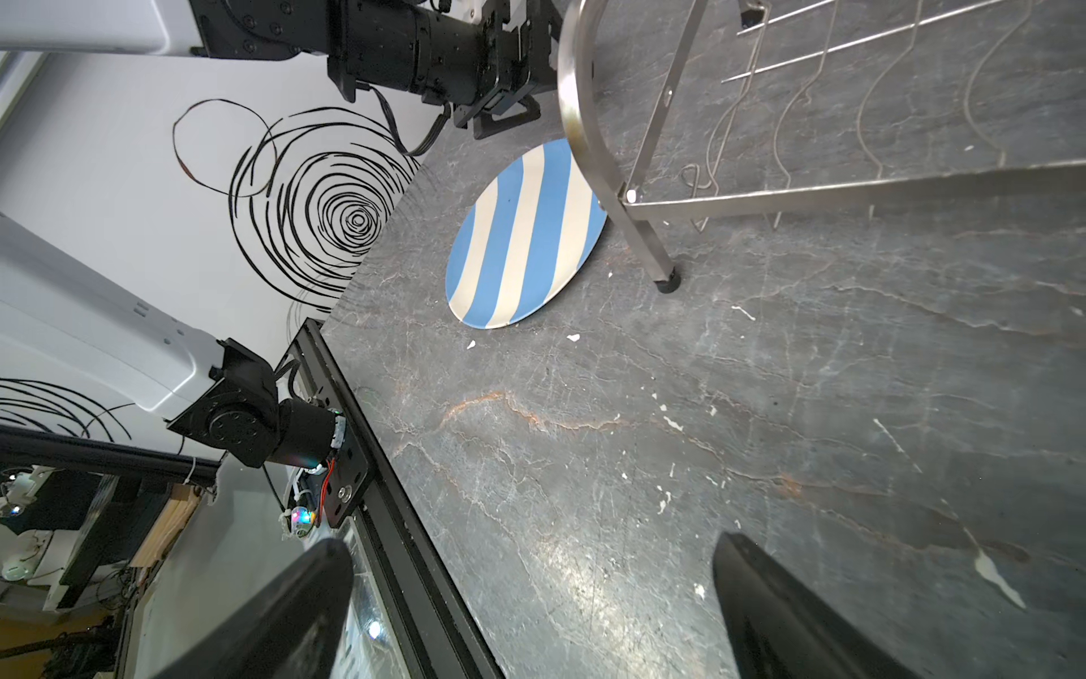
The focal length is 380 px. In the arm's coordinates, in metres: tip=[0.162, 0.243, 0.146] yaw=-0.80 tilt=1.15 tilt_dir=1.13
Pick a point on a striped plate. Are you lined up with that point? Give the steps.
Striped plate: at (533, 224)
Going straight down, the gripper lands at: (699, 569)
Error right in the image: about -0.090 m
Error up in the image: about 0.278 m
Image right, in the arm's axes = (cos(yaw), sin(yaw)) = (cos(-0.80), sin(-0.80)) = (0.697, -0.717)
Image up, in the arm's axes = (-sin(yaw), cos(yaw)) = (0.717, 0.697)
Move = error right * image right + error up * image up = -0.090 * (0.697, -0.717) + 0.278 * (0.717, 0.697) = (0.137, 0.258) m
New position = tip + move = (0.162, 0.243) + (0.137, 0.258) = (0.299, 0.501) m
Length of the move = sqrt(0.137^2 + 0.258^2) = 0.292 m
Lined up (within 0.02 m)? 0.292 >= 0.02, so no
